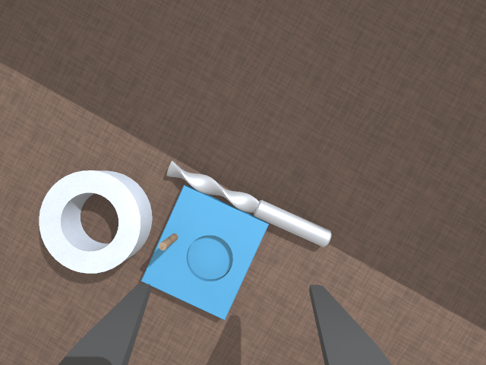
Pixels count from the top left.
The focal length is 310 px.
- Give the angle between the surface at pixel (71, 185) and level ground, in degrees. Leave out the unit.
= 0
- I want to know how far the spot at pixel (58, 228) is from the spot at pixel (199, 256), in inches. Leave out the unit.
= 3.1
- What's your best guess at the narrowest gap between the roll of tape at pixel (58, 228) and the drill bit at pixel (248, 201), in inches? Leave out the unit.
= 0.7
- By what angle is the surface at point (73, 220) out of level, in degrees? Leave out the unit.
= 90
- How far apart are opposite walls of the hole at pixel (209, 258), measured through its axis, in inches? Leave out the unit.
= 1.0
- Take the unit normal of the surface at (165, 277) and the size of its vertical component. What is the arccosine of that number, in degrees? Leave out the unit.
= 0
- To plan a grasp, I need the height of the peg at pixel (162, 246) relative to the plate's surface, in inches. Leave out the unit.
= 0.9
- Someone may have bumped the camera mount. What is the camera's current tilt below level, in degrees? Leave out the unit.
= 88
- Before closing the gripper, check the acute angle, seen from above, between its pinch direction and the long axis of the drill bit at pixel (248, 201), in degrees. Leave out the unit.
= 24
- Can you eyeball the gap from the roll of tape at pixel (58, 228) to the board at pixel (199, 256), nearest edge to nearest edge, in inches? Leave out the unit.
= 0.3
